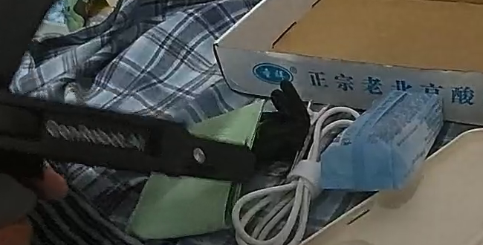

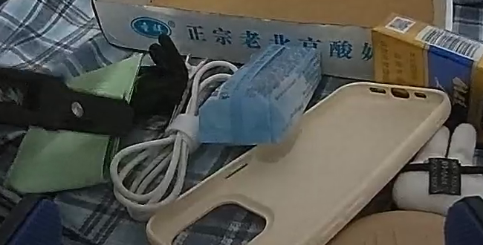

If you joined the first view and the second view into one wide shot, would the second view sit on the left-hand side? no
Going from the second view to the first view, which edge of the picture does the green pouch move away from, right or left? left
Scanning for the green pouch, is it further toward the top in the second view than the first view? yes
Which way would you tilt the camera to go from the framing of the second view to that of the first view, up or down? up
